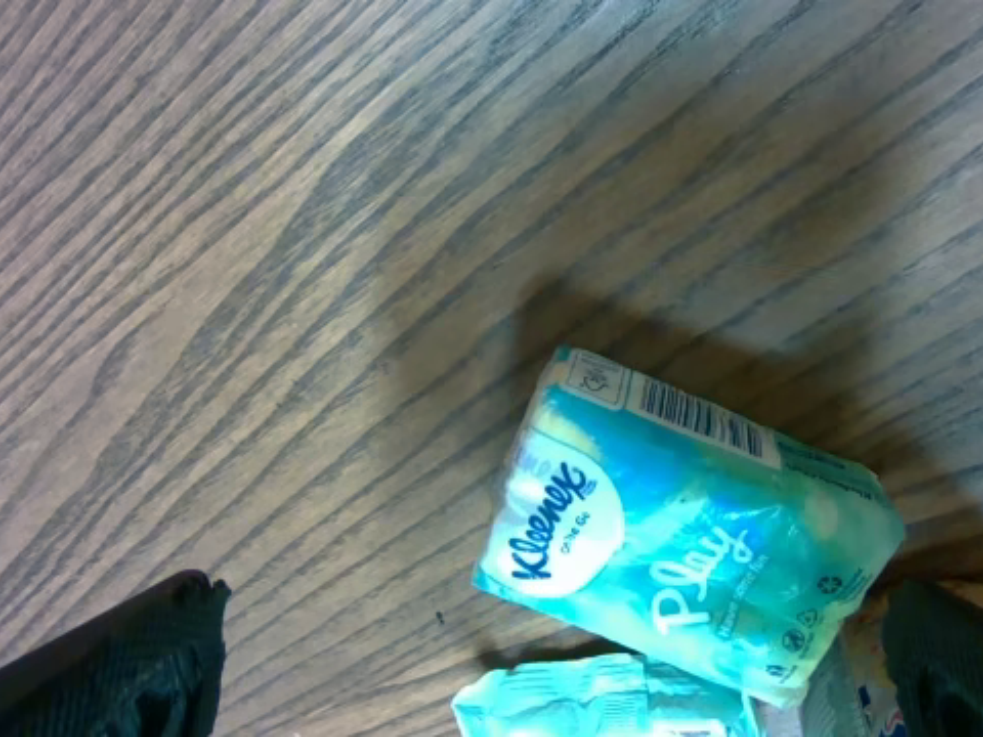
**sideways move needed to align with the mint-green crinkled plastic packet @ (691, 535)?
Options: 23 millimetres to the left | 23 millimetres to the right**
23 millimetres to the right

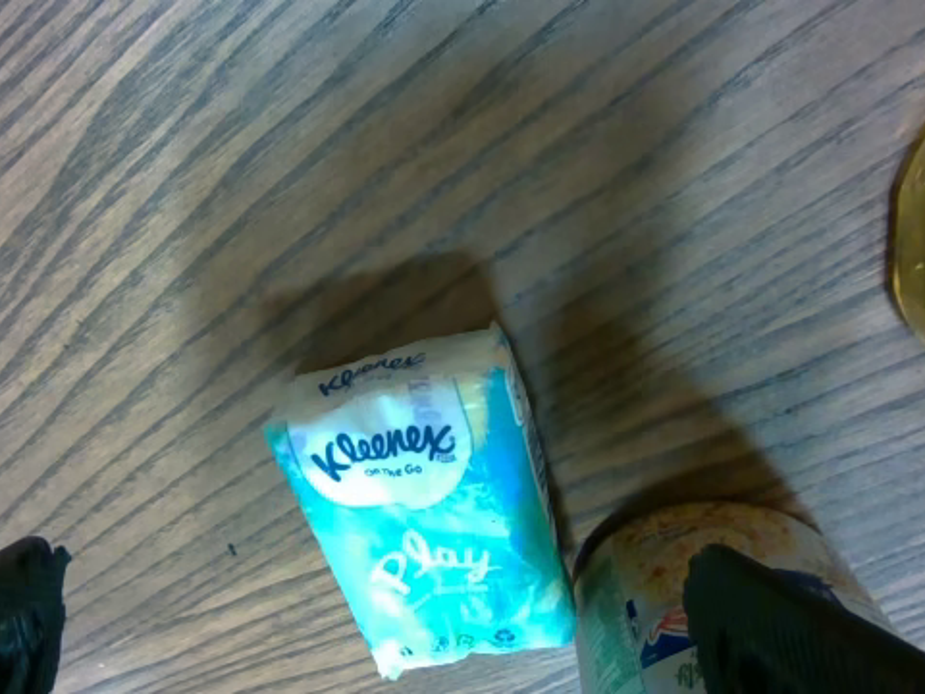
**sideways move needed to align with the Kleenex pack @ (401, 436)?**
2 millimetres to the right

